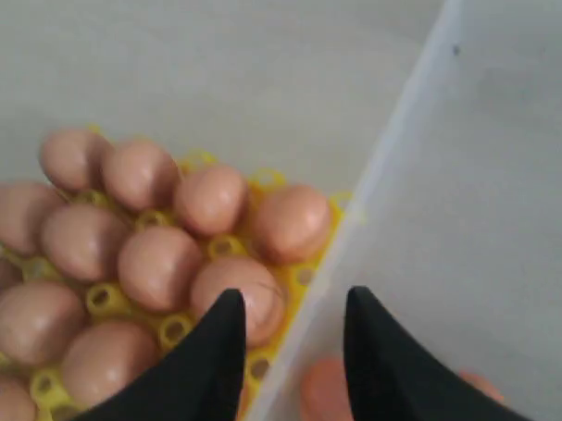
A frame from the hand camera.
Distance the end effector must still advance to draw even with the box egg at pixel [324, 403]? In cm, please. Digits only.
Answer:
5.7
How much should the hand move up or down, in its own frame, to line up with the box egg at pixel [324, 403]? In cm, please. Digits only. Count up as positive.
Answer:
-8.4
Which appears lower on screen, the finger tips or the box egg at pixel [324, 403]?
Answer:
the box egg at pixel [324, 403]
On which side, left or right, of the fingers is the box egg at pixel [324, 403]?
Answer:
right
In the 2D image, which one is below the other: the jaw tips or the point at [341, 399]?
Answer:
the point at [341, 399]
